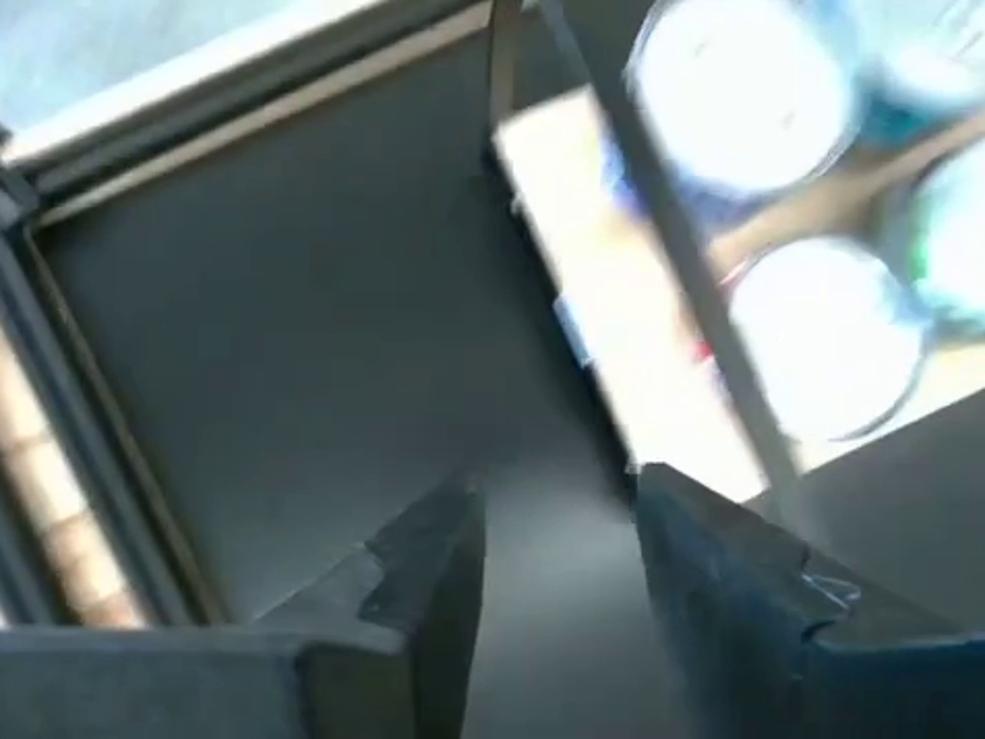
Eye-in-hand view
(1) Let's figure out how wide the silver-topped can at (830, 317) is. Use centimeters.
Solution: About 6.8 cm
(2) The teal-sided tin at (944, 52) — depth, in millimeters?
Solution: About 241 mm
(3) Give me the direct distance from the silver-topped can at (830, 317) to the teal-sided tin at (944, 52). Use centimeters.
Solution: About 10.3 cm
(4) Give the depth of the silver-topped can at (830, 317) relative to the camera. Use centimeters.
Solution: About 27.2 cm
